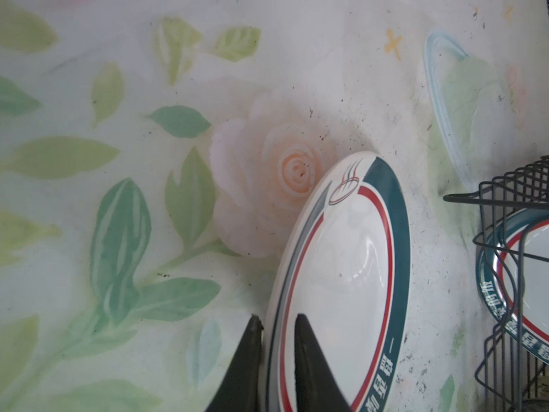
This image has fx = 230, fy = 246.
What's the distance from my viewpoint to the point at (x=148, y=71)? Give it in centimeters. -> About 11.2 cm
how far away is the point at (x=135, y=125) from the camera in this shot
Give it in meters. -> About 0.112 m
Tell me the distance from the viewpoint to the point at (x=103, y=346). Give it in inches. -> About 4.5 in
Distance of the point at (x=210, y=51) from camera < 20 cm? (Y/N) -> Y
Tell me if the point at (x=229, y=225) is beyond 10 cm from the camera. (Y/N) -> Y
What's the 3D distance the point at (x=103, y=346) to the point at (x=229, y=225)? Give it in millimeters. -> About 80 mm
